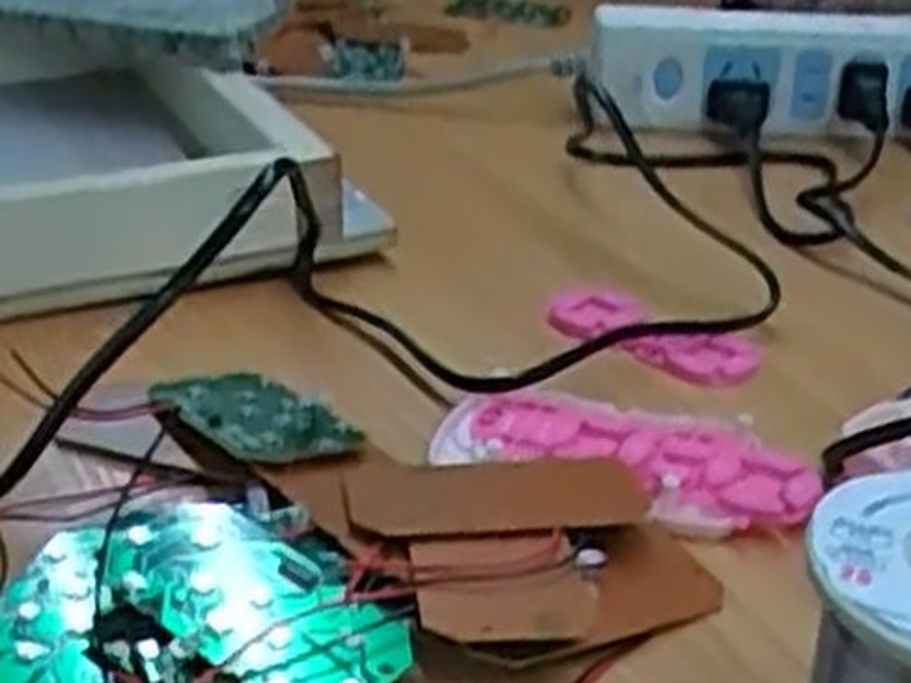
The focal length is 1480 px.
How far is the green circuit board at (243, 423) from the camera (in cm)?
41.7
